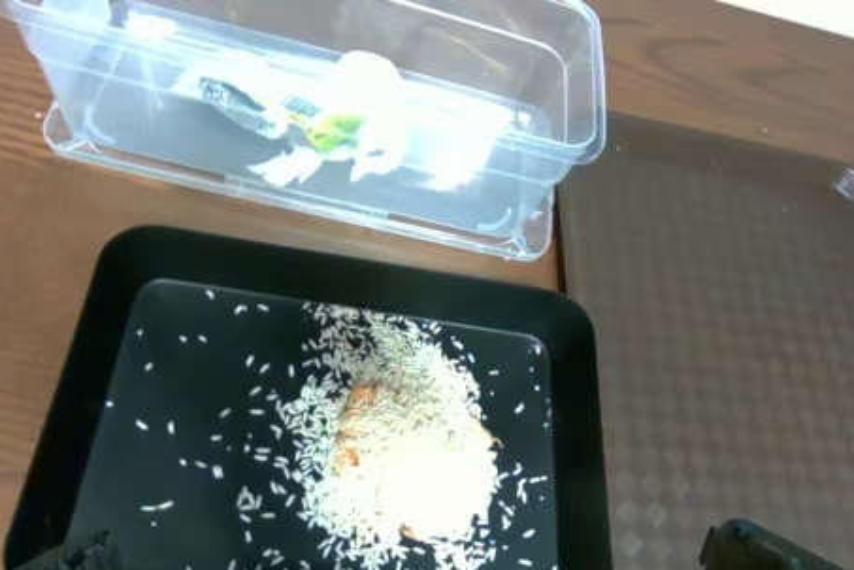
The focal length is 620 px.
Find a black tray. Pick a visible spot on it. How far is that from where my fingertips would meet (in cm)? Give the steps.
Where the fingertips would meet: at (403, 558), depth ≈ 9.5 cm
Black tray: at (176, 276), depth ≈ 34.9 cm
Forward = object depth - fingertip depth = 34.9 - 9.5 = 25.4 cm
Right of the fingertips ≈ -13.2 cm
Down from the fingertips ≈ -7.1 cm
Total distance = √(forward² + right² + down²) = √(25.4² + (-13.2)² + (-7.1)²) = 29.5 cm
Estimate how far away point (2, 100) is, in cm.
38.2
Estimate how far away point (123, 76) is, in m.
0.323
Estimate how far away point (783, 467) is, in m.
0.386
